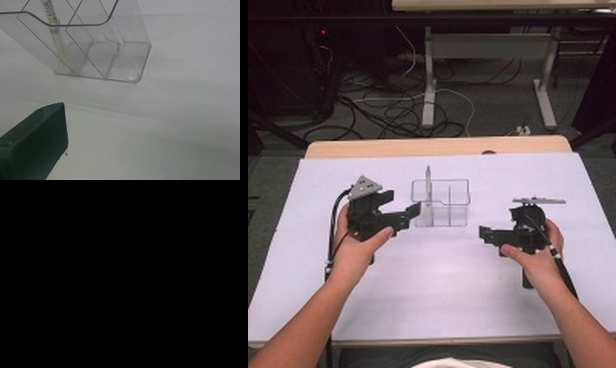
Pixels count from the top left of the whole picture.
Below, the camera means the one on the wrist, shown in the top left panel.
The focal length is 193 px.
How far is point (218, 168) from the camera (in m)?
0.154
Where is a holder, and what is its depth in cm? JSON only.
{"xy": [96, 49], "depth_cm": 17.1}
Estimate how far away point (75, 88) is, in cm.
23.8
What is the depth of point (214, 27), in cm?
21.8
